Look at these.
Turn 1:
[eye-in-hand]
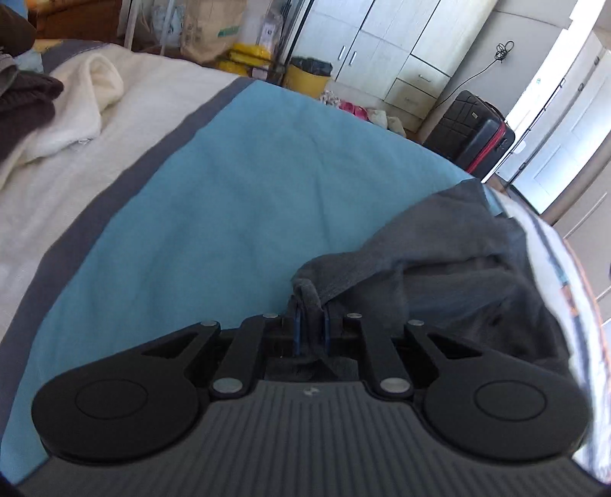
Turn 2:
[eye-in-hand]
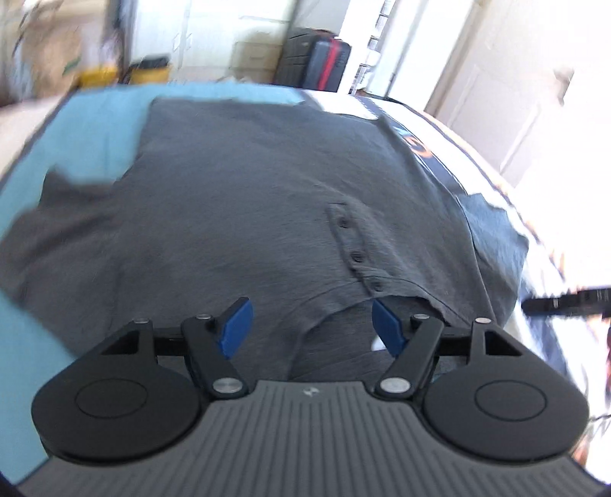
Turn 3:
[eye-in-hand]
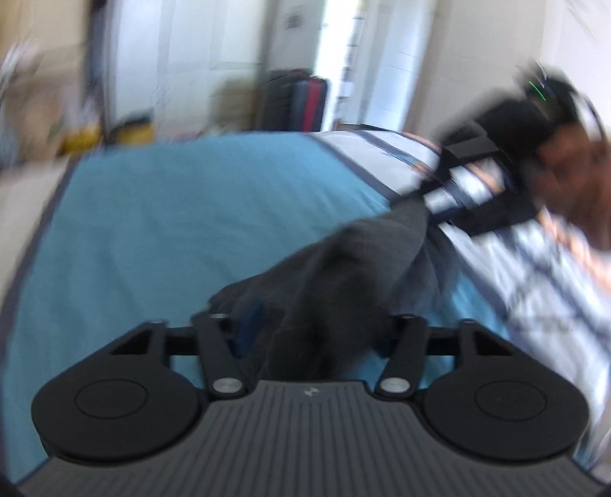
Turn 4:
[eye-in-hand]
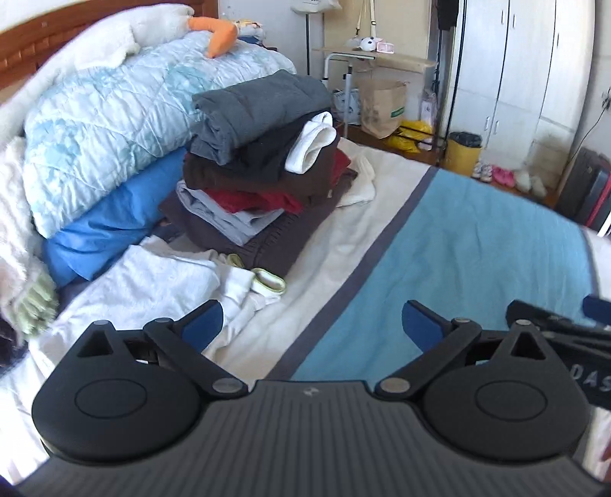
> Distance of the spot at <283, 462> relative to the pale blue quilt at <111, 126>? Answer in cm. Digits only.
59.4
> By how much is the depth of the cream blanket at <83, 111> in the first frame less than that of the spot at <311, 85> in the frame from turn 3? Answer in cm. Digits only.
98.7
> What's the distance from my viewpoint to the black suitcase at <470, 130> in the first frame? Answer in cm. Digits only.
101.2
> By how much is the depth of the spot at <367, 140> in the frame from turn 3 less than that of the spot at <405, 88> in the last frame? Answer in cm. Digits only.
82.0
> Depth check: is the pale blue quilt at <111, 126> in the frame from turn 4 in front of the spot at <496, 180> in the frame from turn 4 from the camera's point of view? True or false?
true
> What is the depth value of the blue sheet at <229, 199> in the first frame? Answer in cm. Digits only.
23.3
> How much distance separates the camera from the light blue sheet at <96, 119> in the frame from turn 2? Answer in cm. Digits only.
32.9
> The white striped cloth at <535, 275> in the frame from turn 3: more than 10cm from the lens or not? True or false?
true
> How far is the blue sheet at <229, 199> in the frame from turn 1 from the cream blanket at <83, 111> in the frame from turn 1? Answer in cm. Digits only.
19.5
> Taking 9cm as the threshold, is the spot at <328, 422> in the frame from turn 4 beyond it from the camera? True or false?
false
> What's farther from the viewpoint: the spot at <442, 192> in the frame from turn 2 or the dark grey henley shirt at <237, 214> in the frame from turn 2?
spot at <442, 192> in the frame from turn 2
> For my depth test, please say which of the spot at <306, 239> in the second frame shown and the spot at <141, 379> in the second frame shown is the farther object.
spot at <306, 239> in the second frame shown
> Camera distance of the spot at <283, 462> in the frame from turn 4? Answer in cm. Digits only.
4.0
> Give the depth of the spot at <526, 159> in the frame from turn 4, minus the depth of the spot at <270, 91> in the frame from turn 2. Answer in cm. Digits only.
104.9
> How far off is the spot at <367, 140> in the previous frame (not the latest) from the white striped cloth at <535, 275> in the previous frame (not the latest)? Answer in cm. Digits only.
52.2
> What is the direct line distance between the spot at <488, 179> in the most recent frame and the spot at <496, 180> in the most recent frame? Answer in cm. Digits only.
9.1
